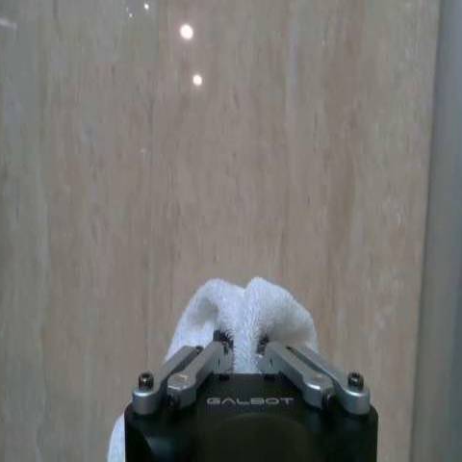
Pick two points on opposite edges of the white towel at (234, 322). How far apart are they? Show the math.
Physical span ~ 9.2 cm
Endpoints: (184, 312), (317, 339)
Apparent span = sqrt((317 - 184)**2 + (339 - 312)**2) = 136 px
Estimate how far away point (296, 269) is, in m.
0.289
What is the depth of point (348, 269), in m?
0.289
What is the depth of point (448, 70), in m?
0.271
